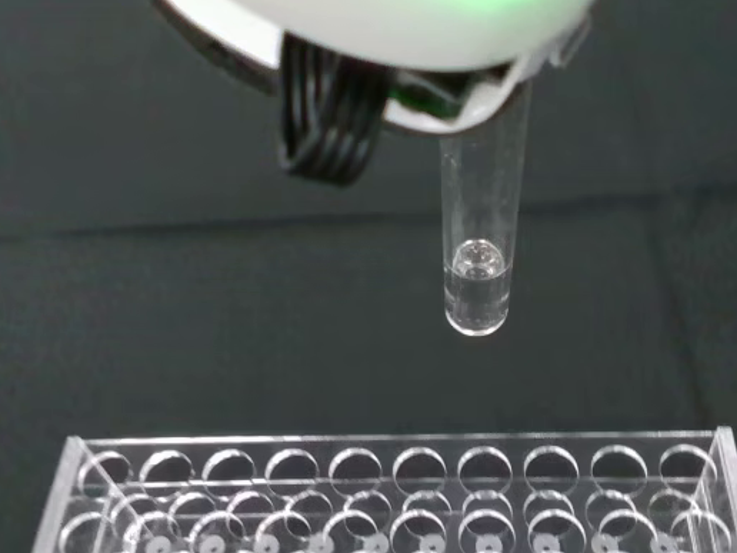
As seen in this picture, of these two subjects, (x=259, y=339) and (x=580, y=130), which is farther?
(x=580, y=130)

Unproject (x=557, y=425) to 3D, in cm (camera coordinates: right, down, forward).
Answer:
(8.8, 6.9, 40.4)

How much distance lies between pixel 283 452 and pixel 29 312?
18.2cm

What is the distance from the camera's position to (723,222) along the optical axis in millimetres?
472

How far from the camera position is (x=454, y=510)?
14.93 inches

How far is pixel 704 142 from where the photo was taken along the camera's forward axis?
0.514 meters

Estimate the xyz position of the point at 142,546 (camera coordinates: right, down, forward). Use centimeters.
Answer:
(-9.8, 11.8, 38.5)

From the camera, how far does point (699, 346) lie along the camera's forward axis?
422 millimetres

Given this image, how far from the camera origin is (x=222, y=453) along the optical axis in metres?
0.407

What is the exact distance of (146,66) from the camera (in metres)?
0.631

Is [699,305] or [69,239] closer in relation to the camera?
[699,305]

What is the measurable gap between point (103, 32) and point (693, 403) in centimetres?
50.0

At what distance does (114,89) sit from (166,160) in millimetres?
92

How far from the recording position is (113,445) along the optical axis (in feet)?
1.221

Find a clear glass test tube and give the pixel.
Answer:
(482, 230)

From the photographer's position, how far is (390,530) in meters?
0.377

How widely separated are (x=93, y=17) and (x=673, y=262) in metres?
0.472

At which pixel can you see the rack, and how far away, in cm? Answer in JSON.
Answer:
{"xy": [396, 529], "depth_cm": 37.7}

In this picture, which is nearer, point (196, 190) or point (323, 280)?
point (323, 280)
